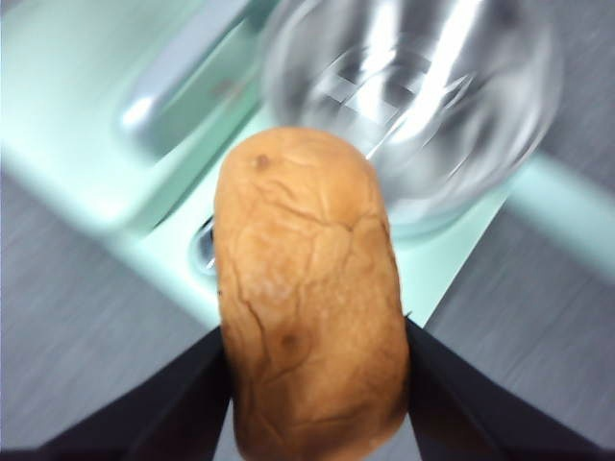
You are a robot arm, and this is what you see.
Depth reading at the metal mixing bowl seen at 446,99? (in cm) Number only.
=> 27.8
